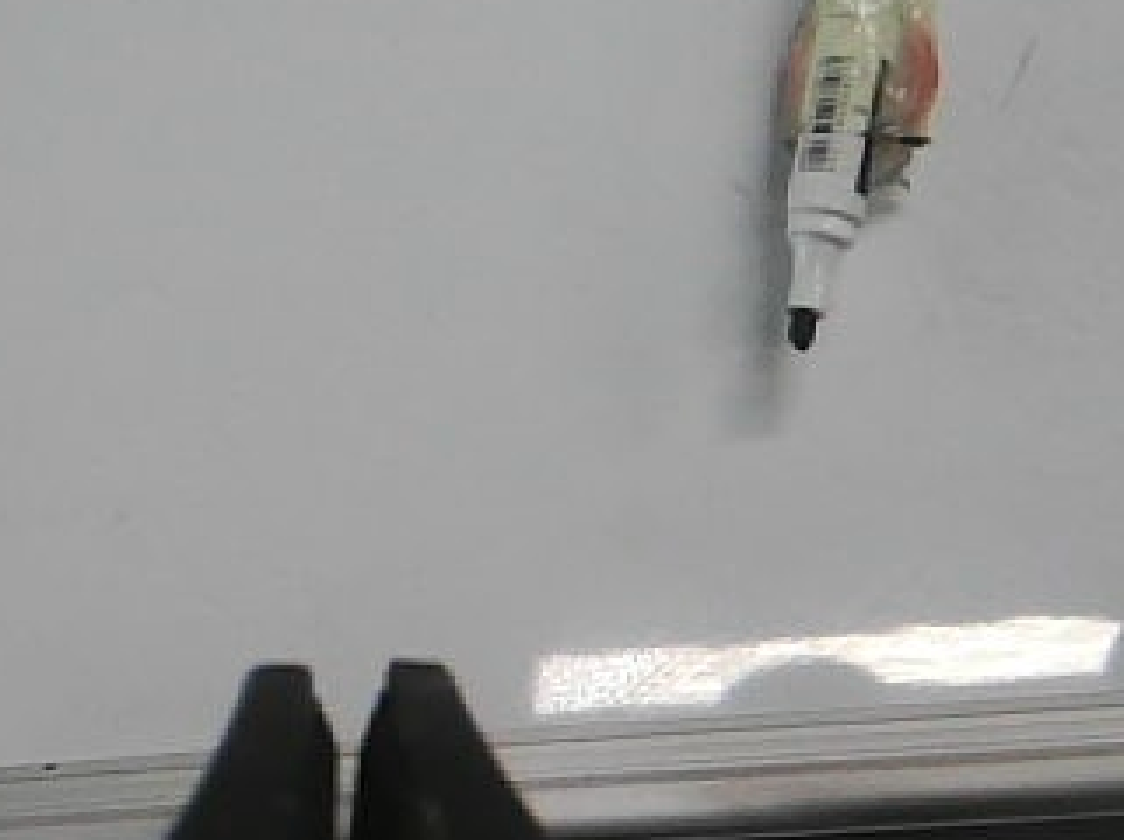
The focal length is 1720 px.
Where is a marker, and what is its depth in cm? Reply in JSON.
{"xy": [859, 54], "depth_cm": 32.8}
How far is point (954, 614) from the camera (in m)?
0.32
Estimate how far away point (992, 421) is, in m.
0.33
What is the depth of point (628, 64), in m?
0.36
